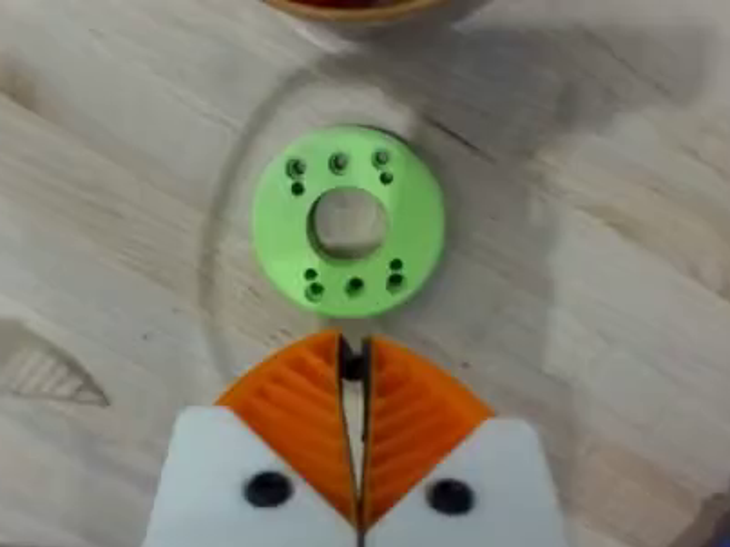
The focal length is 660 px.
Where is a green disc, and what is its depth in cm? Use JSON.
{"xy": [345, 156], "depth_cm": 29.7}
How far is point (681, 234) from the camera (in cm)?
31.4
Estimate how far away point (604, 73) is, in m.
0.295
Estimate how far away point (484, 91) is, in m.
0.299
